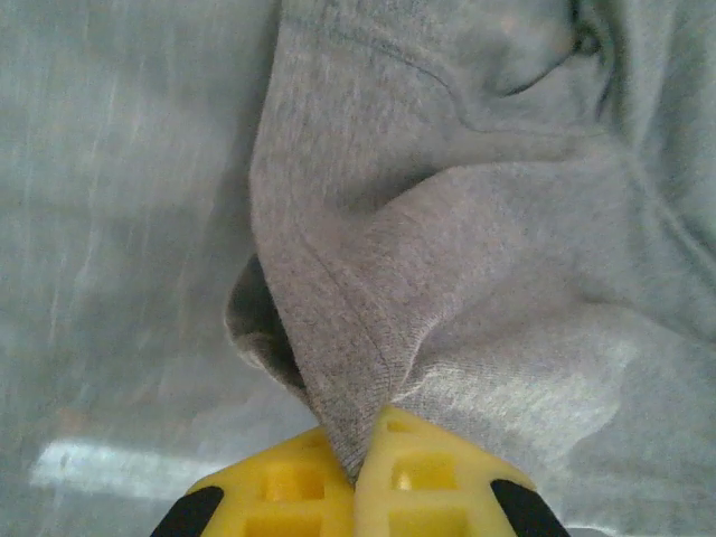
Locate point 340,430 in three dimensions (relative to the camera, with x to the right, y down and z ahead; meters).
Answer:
(-0.002, 0.030, 0.082)

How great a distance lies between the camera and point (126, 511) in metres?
0.181

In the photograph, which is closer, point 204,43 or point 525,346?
point 204,43

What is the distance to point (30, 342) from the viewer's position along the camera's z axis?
16.3 centimetres

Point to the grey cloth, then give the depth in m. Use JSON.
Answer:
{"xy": [470, 246], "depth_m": 0.208}

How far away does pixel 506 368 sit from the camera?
0.663 feet

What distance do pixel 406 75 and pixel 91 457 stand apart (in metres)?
0.218

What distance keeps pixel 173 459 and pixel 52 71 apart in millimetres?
160

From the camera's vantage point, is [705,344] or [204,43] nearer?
[204,43]

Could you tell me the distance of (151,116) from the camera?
6.82 inches

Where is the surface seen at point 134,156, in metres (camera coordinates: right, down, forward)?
(-0.086, -0.045, 0.172)

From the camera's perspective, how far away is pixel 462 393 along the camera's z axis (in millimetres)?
192

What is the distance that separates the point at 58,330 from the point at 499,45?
250 millimetres

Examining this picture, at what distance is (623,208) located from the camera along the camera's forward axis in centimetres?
27.7

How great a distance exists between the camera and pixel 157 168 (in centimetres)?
17.6

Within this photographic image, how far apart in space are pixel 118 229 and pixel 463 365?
153 mm

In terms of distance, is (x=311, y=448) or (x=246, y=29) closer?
(x=311, y=448)

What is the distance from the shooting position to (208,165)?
18.3 cm
